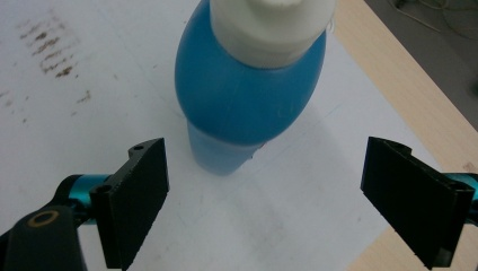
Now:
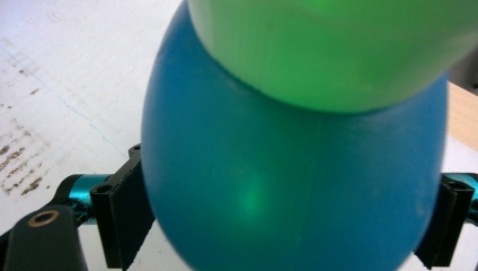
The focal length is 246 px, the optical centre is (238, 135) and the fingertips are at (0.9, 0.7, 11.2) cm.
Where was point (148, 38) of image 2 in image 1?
out of view
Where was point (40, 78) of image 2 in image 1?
out of view
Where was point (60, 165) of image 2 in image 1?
[87, 61]
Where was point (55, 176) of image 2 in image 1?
[83, 69]
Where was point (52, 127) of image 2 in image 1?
[83, 26]
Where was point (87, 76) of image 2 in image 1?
out of view
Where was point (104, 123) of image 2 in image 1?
[127, 35]
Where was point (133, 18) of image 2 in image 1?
out of view
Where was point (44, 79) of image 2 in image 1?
out of view
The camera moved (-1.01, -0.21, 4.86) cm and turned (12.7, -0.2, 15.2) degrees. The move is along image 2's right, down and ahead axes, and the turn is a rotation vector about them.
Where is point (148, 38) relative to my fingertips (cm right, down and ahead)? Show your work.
Match in image 1: out of view, so can't triangulate
Depth ≈ 26.4 cm
Right of the camera = (x - centre x) * depth / focal length = (148 - 238) * 26.4 / 246 = -9.7 cm
Down from the camera = (y - centre y) * depth / focal length = (38 - 135) * 26.4 / 246 = -10.4 cm
From the fingertips = (right, down, depth) - fingertips = (-9.7, -10.4, 26.4) - (0.9, 0.7, 11.2) = (-10.6, -11.1, 15.2) cm
Is that point where the fingertips would close? no
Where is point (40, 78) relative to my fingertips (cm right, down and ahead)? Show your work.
Match in image 1: out of view, so can't triangulate
Depth ≈ 23.6 cm
Right of the camera ≈ -19.3 cm
Down from the camera ≈ -5.5 cm
From the fingertips = (right, down, depth) - fingertips = (-19.3, -5.5, 23.6) - (0.9, 0.7, 11.2) = (-20.2, -6.2, 12.4) cm
Is that point where the fingertips would close? no
